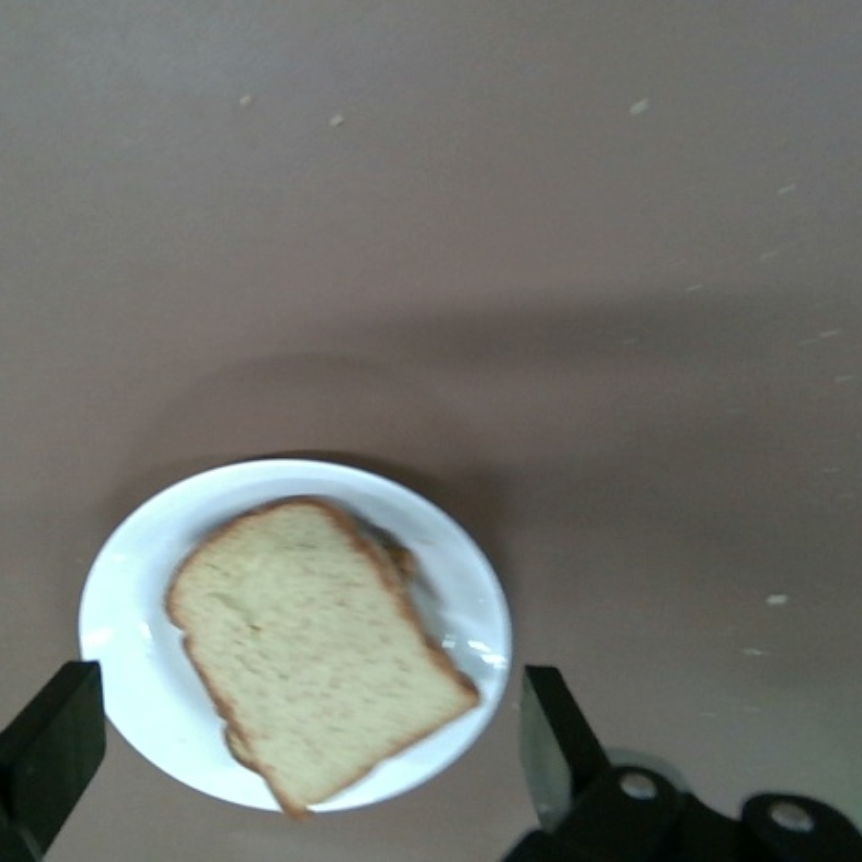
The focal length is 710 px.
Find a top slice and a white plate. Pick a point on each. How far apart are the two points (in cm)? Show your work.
Top slice: pixel (318, 664), depth ≈ 33.9 cm
White plate: pixel (154, 697), depth ≈ 39.8 cm
Difference across the image ≈ 10.4 cm
Depth difference = 39.8 - 33.9 = 5.9 cm
Distance = √(difference across the image² + depth difference²) = √(10.4² + 5.9²) = 12.0 cm
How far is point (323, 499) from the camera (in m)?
0.34
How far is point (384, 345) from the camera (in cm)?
35.1
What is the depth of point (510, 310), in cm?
34.4
